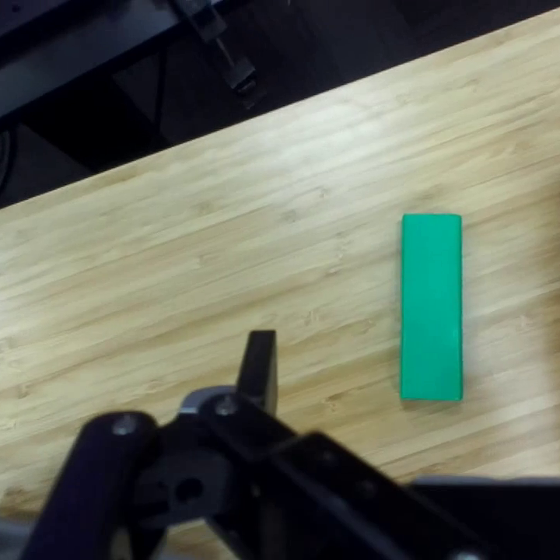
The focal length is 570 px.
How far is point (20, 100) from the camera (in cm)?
37.7
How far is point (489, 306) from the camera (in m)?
0.29
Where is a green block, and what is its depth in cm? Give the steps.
Position in the image: (431, 230)
Edge pixels: (431, 214), (431, 399)
Size in the image = 399 - 214 = 185 px
Actual size ≈ 9.0 cm
Distance = focal length × actual size / size in the image = 570 × 9.0 / 185 = 27.7 cm
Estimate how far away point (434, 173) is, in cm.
30.2
